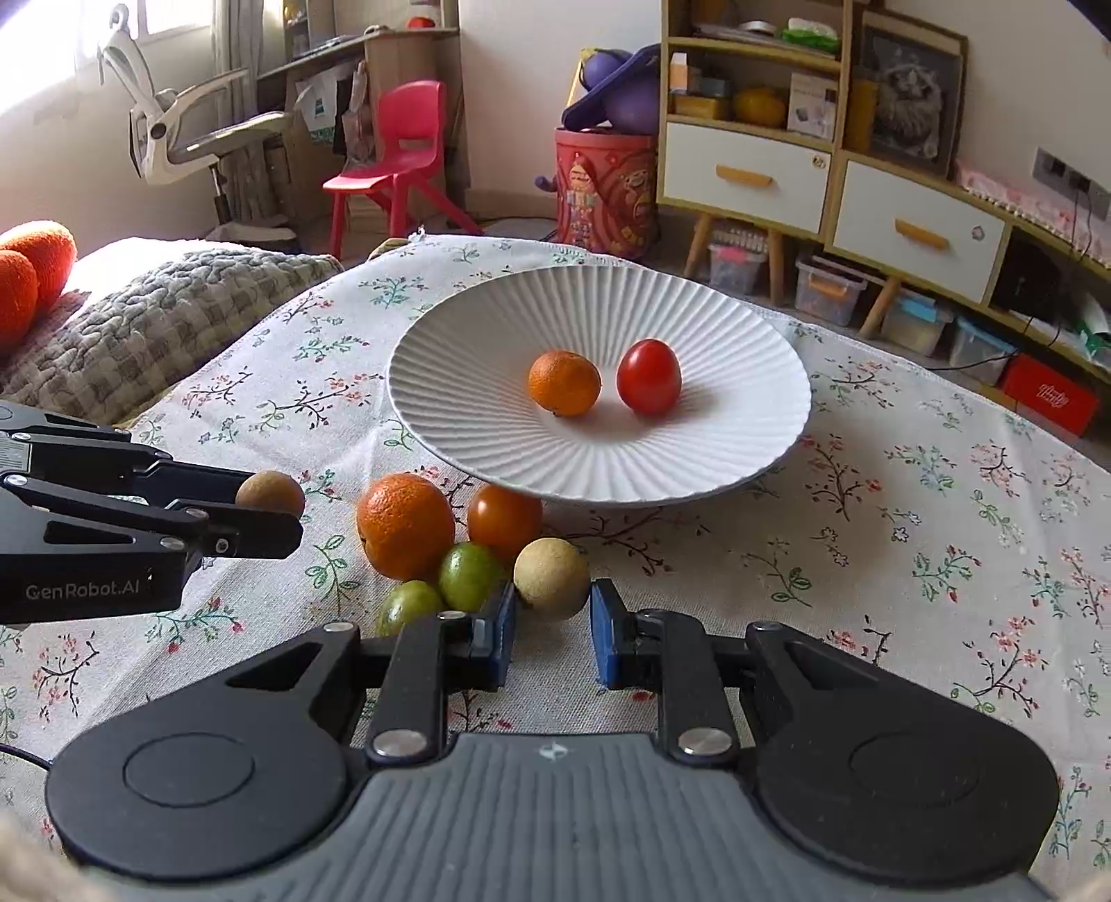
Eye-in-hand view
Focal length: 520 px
A guess about which side of the orange fruit at [403, 518] the red tomato at [650, 380] is on turned out incorrect. Which side was guessed, left or right?
left
Poking the red tomato at [650, 380] so it drifts toward the orange fruit at [403, 518]: left or right side, as the camera sees it?
right
